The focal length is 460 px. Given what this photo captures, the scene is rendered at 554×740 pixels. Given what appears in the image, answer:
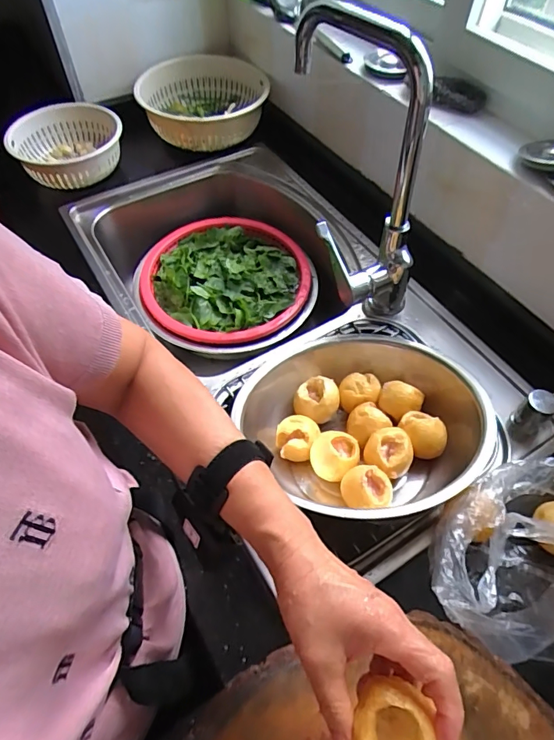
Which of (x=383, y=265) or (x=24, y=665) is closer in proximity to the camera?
(x=24, y=665)

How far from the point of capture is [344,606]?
290 millimetres

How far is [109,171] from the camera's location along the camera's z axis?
90.5 centimetres

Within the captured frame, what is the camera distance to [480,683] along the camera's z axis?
1.297 feet

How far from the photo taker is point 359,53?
744mm

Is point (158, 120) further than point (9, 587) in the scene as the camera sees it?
Yes

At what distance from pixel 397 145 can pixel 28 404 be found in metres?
0.779

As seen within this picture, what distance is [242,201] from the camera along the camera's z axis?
97.6 centimetres

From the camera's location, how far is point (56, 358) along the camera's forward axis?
0.286 metres

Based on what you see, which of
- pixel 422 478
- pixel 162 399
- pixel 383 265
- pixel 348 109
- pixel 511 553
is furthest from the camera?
pixel 348 109

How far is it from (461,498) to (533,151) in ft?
1.512

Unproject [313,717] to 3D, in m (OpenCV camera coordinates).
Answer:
(0.030, 0.284, 0.377)

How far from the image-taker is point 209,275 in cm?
87.8

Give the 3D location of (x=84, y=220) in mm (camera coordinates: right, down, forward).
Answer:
(-364, -282, 869)

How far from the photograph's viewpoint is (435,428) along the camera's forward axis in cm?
58.5

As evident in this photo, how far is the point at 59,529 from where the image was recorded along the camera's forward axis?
0.725 feet

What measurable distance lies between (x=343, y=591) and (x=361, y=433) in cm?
33.4

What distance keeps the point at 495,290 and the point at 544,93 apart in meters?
0.264

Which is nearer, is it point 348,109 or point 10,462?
point 10,462

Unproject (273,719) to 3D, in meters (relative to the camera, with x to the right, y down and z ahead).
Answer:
(-0.003, 0.285, 0.375)

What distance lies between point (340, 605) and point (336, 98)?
0.893 metres

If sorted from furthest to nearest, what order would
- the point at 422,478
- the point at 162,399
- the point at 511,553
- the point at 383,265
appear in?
1. the point at 383,265
2. the point at 422,478
3. the point at 511,553
4. the point at 162,399

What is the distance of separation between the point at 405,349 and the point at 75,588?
0.553 metres
